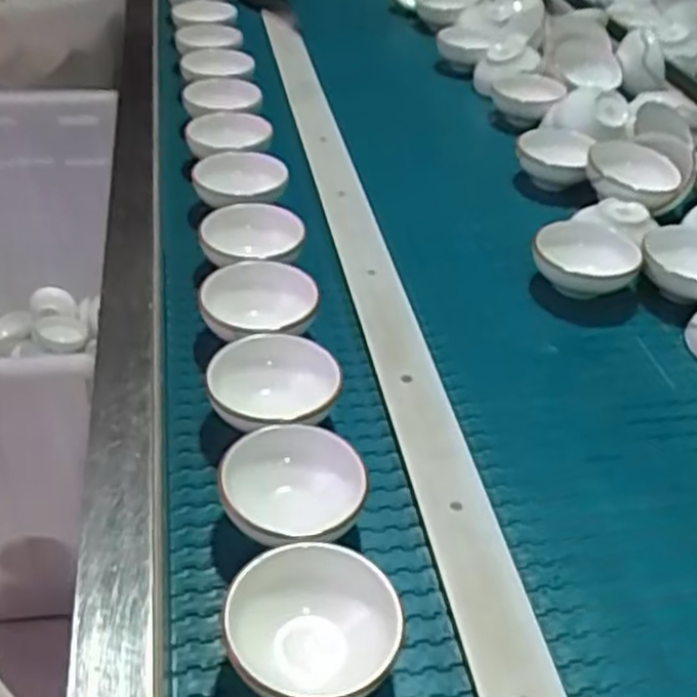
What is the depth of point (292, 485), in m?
0.555
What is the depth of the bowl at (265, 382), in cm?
66.2
